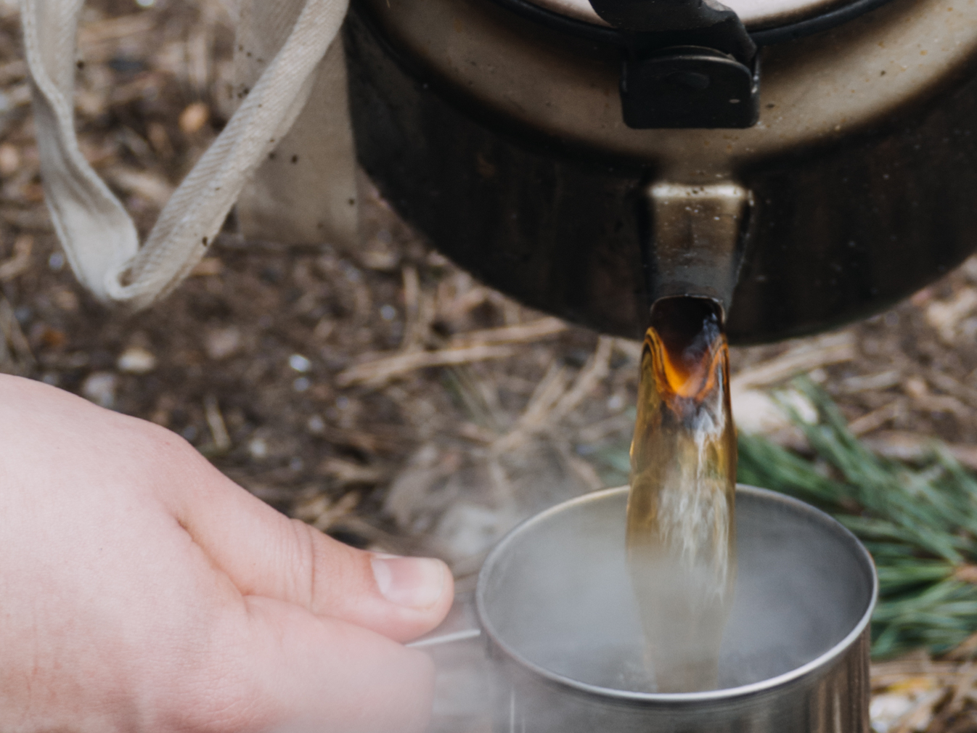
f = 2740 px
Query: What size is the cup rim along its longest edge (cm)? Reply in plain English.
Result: It comes to about 7.6 cm.
